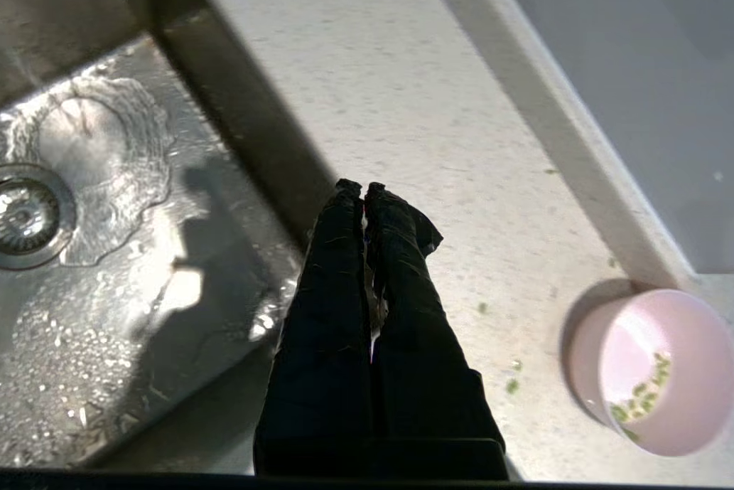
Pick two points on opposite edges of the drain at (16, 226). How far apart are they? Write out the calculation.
True size ~ 11.0 cm
Opposite edges: (16, 164), (16, 269)
Apparent size = 269 - 164 = 105 px
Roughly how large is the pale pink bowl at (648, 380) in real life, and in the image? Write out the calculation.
True size ~ 12.1 cm
Opposite edges: (615, 430), (701, 301)
Apparent size = sqrt((701 - 615)**2 + (430 - 301)**2) = 155 px
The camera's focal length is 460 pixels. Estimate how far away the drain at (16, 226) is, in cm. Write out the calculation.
Distance = focal length * true size / apparent size = 460 * 11.0 / 105 = 48.2 cm
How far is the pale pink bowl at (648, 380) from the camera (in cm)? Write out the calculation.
Distance = focal length * true size / apparent size = 460 * 12.1 / 155 = 35.9 cm
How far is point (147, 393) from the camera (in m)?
0.503
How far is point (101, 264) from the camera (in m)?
0.498
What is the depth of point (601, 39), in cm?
28.8
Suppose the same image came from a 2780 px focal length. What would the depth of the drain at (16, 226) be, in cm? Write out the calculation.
Distance = focal length * true size / apparent size = 2780 * 11.0 / 105 = 291.2 cm
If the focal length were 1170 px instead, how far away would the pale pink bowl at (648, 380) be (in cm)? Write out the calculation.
Distance = focal length * true size / apparent size = 1170 * 12.1 / 155 = 91.3 cm
